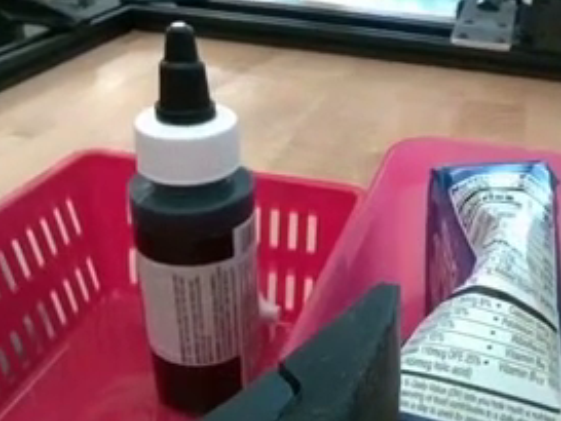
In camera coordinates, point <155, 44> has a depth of 58 centimetres.
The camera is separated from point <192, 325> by 20 centimetres.
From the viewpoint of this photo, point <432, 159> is 24 centimetres away.
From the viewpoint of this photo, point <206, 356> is 21 centimetres away.
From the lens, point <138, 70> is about 52 centimetres away.
